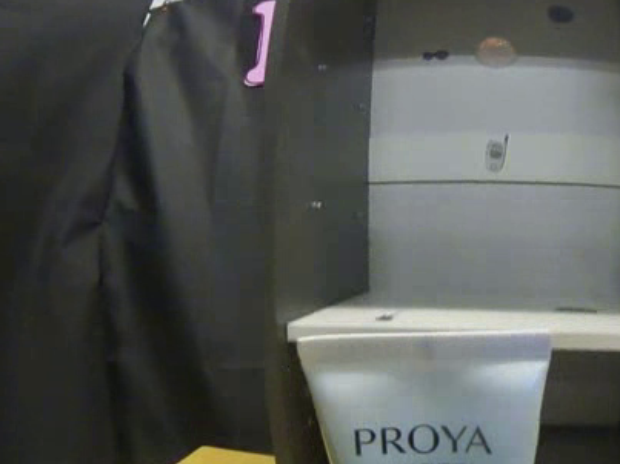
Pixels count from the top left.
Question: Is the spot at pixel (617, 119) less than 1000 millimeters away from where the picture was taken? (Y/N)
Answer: Y

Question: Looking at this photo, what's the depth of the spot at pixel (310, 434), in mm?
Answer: Approx. 395 millimeters

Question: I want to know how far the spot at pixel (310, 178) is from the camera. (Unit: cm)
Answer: Approx. 47.1 centimeters

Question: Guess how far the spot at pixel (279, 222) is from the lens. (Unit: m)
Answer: Approx. 0.402 meters

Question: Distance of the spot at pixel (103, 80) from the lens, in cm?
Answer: Approx. 117.7 centimeters

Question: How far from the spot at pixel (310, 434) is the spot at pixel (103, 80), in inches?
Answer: Approx. 45.7 inches

